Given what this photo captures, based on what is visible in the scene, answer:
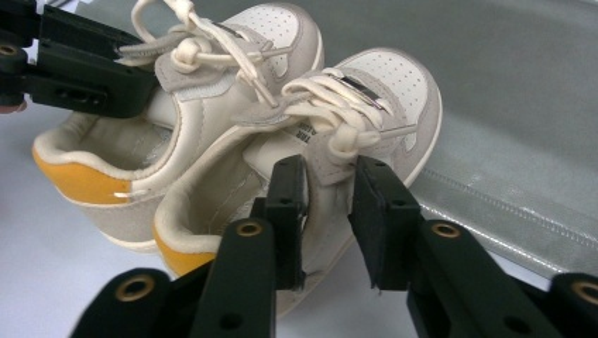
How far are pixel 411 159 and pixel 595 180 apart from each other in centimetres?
12.9

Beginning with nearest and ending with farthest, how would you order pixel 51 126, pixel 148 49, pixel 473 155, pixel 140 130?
1. pixel 148 49
2. pixel 140 130
3. pixel 473 155
4. pixel 51 126

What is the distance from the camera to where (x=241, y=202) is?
0.406ft

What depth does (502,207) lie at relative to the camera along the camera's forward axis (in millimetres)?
164

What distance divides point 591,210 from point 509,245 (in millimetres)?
54

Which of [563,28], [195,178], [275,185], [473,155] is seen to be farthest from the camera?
[563,28]

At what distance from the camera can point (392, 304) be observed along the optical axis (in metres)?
0.145

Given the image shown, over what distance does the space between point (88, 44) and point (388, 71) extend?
0.417 feet

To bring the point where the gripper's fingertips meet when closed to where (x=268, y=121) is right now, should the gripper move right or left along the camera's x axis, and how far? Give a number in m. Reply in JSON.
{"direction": "left", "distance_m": 0.019}

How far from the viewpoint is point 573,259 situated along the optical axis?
0.149 metres

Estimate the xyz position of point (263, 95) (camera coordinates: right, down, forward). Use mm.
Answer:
(-12, -25, 104)

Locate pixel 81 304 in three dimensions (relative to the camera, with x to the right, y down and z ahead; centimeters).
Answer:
(-10.5, 6.6, 14.7)

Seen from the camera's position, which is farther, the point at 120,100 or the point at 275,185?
the point at 120,100

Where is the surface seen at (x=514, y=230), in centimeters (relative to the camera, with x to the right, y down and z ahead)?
(11.1, 3.2, 15.7)

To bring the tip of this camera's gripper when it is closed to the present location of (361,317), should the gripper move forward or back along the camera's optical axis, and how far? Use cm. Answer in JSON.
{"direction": "forward", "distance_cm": 3.0}

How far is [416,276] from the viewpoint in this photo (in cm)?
7.0

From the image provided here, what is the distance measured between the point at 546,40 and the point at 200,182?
274 mm

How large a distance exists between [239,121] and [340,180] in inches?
1.54

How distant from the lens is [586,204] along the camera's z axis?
0.538ft

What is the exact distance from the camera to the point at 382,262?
2.86 inches

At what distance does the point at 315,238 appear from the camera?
0.097 m

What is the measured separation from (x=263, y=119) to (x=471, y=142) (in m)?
0.144

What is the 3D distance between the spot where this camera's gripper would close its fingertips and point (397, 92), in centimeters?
5.6

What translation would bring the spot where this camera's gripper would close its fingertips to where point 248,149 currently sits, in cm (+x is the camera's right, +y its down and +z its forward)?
(-2.7, -1.3, 0.1)

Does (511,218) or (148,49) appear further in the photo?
(511,218)

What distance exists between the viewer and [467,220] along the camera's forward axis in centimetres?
16.0
